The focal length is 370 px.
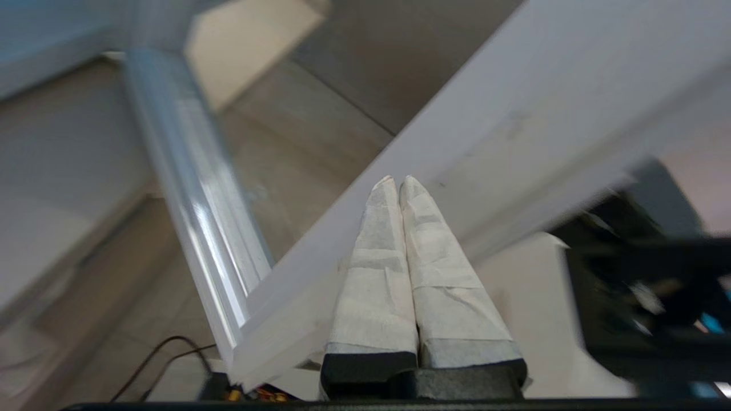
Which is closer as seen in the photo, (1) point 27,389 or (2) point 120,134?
(2) point 120,134

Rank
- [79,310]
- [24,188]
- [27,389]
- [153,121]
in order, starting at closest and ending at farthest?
[24,188], [153,121], [27,389], [79,310]

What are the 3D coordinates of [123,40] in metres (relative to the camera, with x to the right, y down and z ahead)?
(-0.261, -0.185, 0.398)

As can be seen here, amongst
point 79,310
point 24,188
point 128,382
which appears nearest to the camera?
point 24,188

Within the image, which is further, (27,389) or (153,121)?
(27,389)

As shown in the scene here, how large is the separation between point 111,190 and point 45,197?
4.8 cm

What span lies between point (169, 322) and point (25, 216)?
0.87 metres

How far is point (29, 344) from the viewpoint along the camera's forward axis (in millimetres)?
607

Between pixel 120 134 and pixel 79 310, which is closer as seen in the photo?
pixel 120 134

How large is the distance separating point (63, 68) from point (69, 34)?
33 mm

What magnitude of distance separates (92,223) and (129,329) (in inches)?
33.96

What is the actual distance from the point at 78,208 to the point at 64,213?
1.1 cm

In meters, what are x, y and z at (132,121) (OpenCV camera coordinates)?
(-0.251, -0.098, 0.399)

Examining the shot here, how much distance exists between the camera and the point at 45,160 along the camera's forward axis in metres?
0.33

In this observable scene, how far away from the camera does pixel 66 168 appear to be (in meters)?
0.33

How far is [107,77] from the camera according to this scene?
409mm

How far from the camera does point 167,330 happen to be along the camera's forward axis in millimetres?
1055

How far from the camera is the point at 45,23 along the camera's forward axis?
1.117ft

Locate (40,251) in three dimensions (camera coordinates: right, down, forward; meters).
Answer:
(-0.254, 0.031, 0.289)

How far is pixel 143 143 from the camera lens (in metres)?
0.39

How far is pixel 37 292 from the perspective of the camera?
0.28 m

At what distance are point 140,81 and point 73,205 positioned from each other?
15.0 cm

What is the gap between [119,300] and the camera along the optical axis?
29.22 inches
